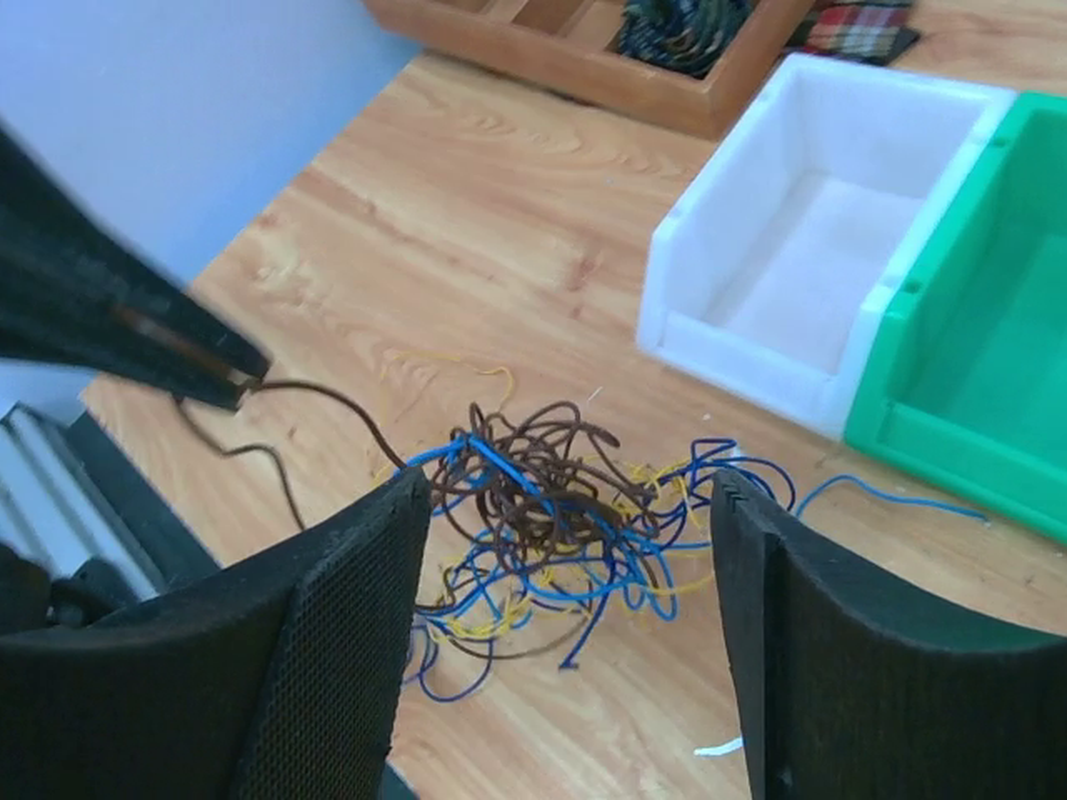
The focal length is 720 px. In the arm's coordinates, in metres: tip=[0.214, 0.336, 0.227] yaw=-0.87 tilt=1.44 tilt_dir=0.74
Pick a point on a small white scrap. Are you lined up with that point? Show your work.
Small white scrap: at (707, 750)
Spot straight below the gripper: (728, 685)
Offset right in the image ~ -0.012 m
Offset up in the image ~ -0.027 m
Image right, in the arm's axes = (cos(yaw), sin(yaw)) = (cos(-0.87), sin(-0.87)) = (0.645, -0.764)
Image up, in the arm's axes = (-sin(yaw), cos(yaw)) = (0.764, 0.645)
Move = offset right * image right + offset up * image up = -0.012 * (0.645, -0.764) + (-0.027) * (0.764, 0.645) = (-0.028, -0.008) m
Goal = tip + move = (0.214, 0.336) + (-0.028, -0.008) = (0.186, 0.328) m
Distance to move = sqrt((-0.028)**2 + (-0.008)**2) = 0.029 m
Lined up (within 0.02 m)? 0.029 >= 0.02, so no
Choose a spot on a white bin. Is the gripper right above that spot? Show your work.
White bin: at (796, 229)
Spot straight below the gripper: (728, 685)
Offset right in the image ~ 0.066 m
Offset up in the image ~ 0.256 m
Image right, in the arm's axes = (cos(yaw), sin(yaw)) = (cos(-0.87), sin(-0.87)) = (0.645, -0.764)
Image up, in the arm's axes = (-sin(yaw), cos(yaw)) = (0.764, 0.645)
Move = offset right * image right + offset up * image up = 0.066 * (0.645, -0.764) + 0.256 * (0.764, 0.645) = (0.238, 0.115) m
Goal = tip + move = (0.214, 0.336) + (0.238, 0.115) = (0.452, 0.451) m
Distance to move = sqrt(0.238**2 + 0.115**2) = 0.264 m
Lined up (within 0.02 m)? 0.264 >= 0.02, so no
